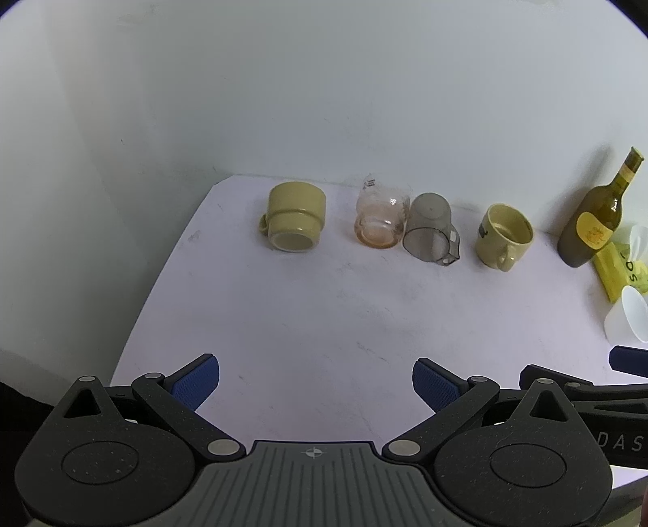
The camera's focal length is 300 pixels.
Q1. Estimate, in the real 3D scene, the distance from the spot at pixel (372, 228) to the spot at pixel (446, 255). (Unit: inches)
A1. Straight line: 4.8 inches.

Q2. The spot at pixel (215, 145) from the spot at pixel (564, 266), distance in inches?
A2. My estimate is 29.0 inches.

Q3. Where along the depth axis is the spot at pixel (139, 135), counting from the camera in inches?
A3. It's about 20.8 inches away.

